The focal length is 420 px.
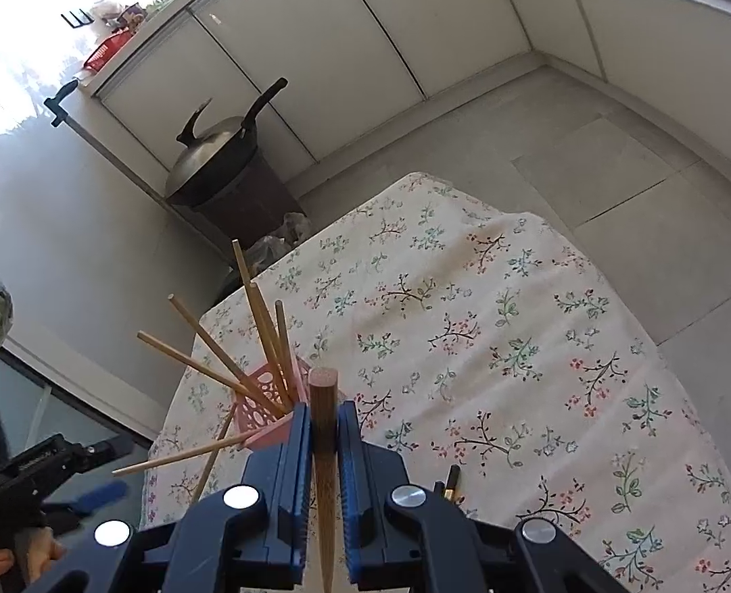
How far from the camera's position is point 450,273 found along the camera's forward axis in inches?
17.92

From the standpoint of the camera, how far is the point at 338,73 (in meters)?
1.094

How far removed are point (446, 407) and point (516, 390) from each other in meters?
0.065

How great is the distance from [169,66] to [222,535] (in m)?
1.279

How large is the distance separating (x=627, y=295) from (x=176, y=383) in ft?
3.036

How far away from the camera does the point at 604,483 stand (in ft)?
0.805

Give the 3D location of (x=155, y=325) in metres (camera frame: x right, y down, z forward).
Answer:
(-0.488, 0.064, 0.881)

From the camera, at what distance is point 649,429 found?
24.7 centimetres

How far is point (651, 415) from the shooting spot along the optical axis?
25.3 cm

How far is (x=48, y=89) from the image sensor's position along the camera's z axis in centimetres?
79.6

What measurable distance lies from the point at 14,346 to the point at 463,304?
23.22 inches

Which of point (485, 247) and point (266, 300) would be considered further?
point (266, 300)

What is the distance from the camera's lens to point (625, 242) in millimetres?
648

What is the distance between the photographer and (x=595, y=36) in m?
0.710

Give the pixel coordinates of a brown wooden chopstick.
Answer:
(324, 476)

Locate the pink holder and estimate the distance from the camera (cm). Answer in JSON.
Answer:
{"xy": [271, 408], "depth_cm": 34.6}

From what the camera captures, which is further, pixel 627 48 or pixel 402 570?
pixel 627 48

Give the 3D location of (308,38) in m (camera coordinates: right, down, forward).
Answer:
(-0.142, -0.731, 1.007)

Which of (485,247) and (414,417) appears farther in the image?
(485,247)
